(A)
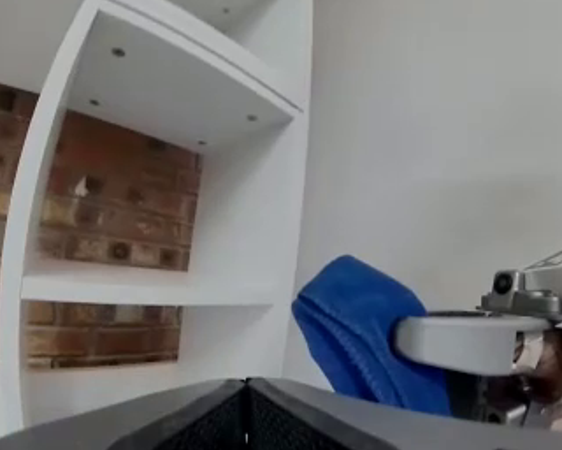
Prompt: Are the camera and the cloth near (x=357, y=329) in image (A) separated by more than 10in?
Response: no

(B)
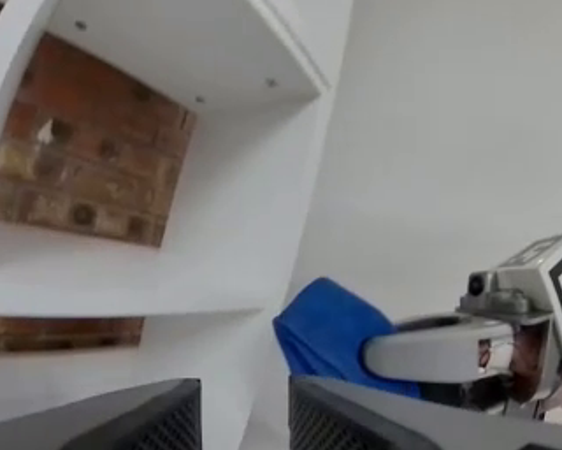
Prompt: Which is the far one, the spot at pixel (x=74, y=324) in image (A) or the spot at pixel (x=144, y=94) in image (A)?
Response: the spot at pixel (x=74, y=324) in image (A)

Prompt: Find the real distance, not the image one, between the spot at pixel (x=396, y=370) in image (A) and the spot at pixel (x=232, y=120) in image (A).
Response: 13.8in

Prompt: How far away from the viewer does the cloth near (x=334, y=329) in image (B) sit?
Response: 7.0in

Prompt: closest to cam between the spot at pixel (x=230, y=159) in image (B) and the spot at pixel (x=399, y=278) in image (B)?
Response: the spot at pixel (x=230, y=159) in image (B)

